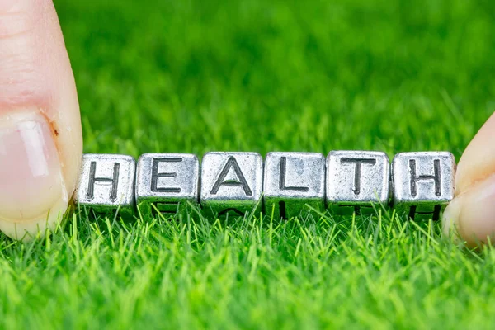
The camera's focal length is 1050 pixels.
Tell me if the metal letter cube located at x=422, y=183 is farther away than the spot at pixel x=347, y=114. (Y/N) N
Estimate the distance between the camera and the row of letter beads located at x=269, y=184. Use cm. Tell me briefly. Approximately 11.1 centimetres.
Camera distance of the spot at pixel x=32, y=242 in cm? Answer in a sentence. I'd estimate 10.7 centimetres.
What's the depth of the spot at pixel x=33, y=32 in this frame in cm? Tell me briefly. 11.0 centimetres, roughly.
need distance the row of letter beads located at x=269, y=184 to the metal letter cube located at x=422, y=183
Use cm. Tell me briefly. Roughly 1.6 centimetres in a straight line.
